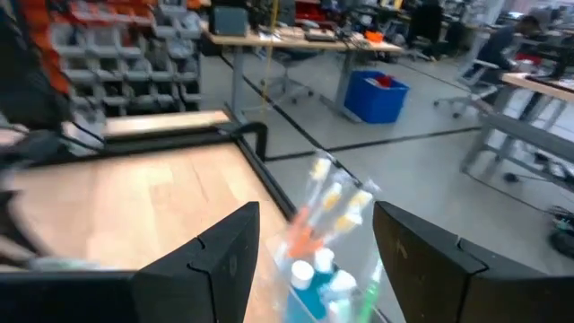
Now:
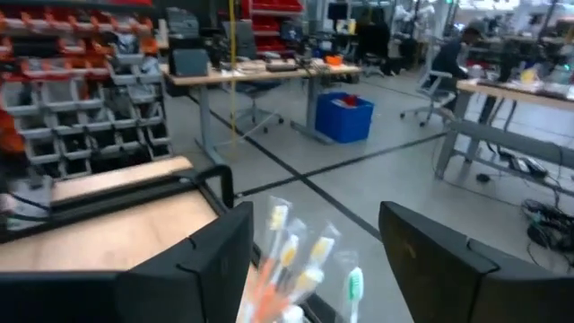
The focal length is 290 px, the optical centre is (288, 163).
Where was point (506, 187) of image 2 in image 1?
[534, 190]
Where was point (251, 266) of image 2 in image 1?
[281, 216]
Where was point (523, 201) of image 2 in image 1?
[550, 207]
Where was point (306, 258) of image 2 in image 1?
[347, 205]
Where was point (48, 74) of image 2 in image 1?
[95, 18]
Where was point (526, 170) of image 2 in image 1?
[561, 175]
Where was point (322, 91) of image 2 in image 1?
[357, 68]
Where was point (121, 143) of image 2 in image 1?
[156, 94]
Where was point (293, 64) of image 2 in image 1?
[332, 35]
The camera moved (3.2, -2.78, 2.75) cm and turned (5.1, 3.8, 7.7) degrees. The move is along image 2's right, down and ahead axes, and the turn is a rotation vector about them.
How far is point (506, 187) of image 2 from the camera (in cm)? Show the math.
In image 1: (534, 190)
Lens distortion: small
With the camera's turn undone = (534, 190) rotated by (-5.1, -3.8, -7.7) degrees = (507, 183)
Parallax in y = 183 − 187 = -4 px, too small to triangulate
Depth ≈ 241.8 cm
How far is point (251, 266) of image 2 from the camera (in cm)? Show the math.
In image 1: (281, 216)
Lens distortion: small
With the camera's turn undone = (281, 216) rotated by (-5.1, -3.8, -7.7) degrees = (271, 245)
Parallax in y = 245 − 266 = -21 px
Pixels from centre = 245 − 163 = 82 px
Depth = (focal length × move down − pixels from centre × move ahead) / parallax = (290 × (-2.78) − 82 × 2.75) / (-21) = (-806.2 − 225.5) / (-21) = -1031.7 / (-21) = 49.1 cm
